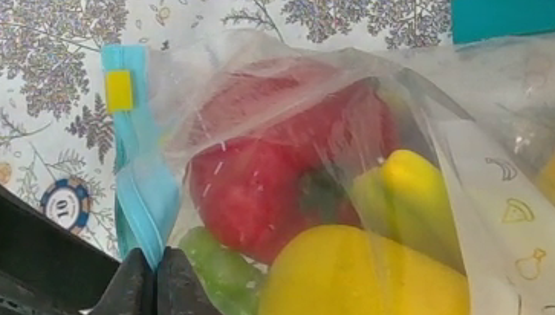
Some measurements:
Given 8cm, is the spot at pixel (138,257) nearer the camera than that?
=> no
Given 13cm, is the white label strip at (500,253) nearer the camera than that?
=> no
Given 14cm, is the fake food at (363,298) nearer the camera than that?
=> no
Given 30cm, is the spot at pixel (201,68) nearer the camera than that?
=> no
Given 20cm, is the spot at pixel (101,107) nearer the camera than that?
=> no
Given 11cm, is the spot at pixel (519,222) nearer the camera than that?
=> no
